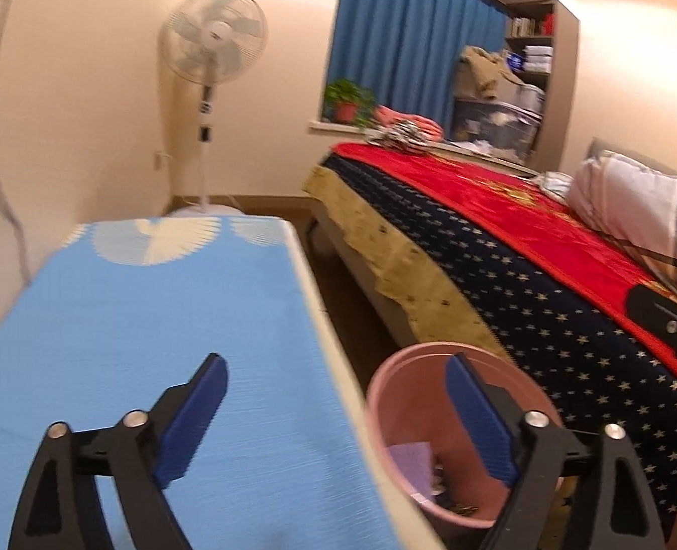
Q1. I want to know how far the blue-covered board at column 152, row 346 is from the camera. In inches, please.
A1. Looks like 11.4in.

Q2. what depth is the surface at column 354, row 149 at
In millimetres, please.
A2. Maybe 1009mm.

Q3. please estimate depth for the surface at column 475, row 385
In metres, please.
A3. Roughly 0.088m from the viewpoint.

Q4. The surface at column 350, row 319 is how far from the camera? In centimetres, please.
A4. It's roughly 100.2cm from the lens.

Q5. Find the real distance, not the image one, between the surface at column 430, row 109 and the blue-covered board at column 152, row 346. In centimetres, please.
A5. Around 262.9cm, point to point.

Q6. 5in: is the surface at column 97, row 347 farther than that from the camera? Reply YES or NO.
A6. YES

